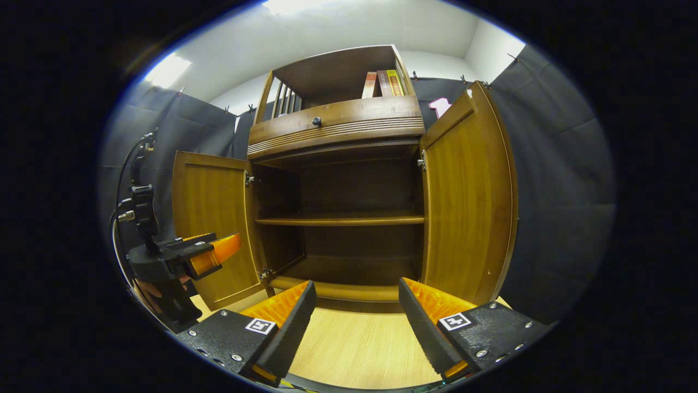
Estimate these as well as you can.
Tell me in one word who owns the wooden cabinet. Unknown
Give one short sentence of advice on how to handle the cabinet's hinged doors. Swing them slowly and gently so the hinges aren't strained.
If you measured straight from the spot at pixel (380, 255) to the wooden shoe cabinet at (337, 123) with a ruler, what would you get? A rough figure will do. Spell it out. seventy-one centimetres
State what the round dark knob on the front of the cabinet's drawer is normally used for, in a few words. Pulling the drawer open
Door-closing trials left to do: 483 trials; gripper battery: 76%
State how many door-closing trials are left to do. 483 trials
